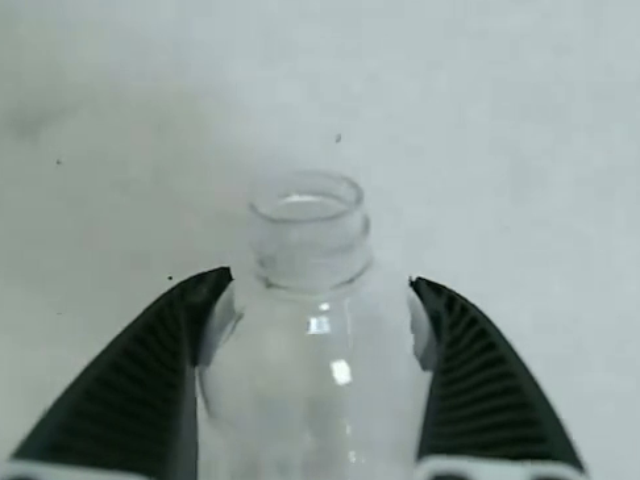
At what distance from the camera does the spot at pixel (166,162) appear?
A: 8 cm
B: 15 cm
-> B: 15 cm
From the camera's point of view, is the spot at pixel (605,376) more than 23 cm away?
A: No
B: Yes
-> A: No
The spot at pixel (582,78) is how far from the spot at pixel (605,376)?
A: 36 cm
B: 17 cm
C: 4 cm
D: 8 cm
-> D: 8 cm
Straight-line distance, the spot at pixel (185,213) to the spot at pixel (399,88)?
A: 4 cm
B: 6 cm
-> B: 6 cm
How far away does the spot at pixel (582,78) sit from the point where this was shot?
A: 26 cm
B: 14 cm
-> B: 14 cm
Estimate how far from the lens the spot at pixel (399,88) is.
A: 29 cm
B: 57 cm
C: 14 cm
D: 7 cm
-> C: 14 cm
